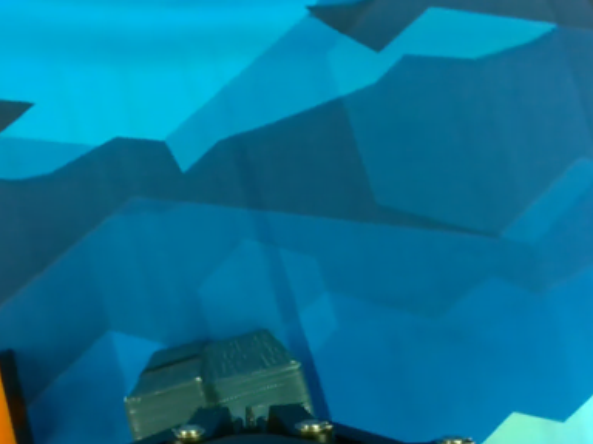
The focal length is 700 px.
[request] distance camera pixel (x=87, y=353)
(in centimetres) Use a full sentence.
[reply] Relative to the camera, pixel (x=87, y=353) sits at a depth of 43.7 cm.
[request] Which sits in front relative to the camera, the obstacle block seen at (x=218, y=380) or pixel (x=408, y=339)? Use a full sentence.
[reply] Checking the obstacle block seen at (x=218, y=380) against pixel (x=408, y=339), the one with less depth is the obstacle block seen at (x=218, y=380).
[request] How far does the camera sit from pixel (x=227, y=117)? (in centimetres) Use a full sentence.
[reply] Pixel (x=227, y=117) has a depth from the camera of 44.8 cm.
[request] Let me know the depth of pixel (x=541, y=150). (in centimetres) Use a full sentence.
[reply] From where the picture was taken, pixel (x=541, y=150) is about 45.9 cm away.
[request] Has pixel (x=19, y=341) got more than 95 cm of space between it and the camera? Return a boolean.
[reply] False
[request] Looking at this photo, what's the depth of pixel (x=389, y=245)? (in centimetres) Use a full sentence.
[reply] Looking through the camera, pixel (x=389, y=245) is about 45.1 cm away.
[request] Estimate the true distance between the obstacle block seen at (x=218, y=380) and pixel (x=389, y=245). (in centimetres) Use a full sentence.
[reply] The estimated distance from pixel (x=389, y=245) to the obstacle block seen at (x=218, y=380) is 18.9 cm.
